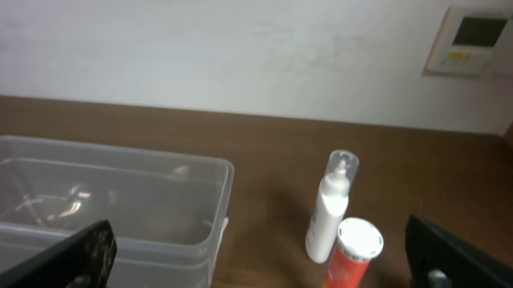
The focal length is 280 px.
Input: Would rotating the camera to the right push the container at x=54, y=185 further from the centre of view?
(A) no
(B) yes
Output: (B) yes
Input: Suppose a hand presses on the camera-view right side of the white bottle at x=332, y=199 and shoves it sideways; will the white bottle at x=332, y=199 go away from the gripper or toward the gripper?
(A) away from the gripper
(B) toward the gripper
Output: (B) toward the gripper
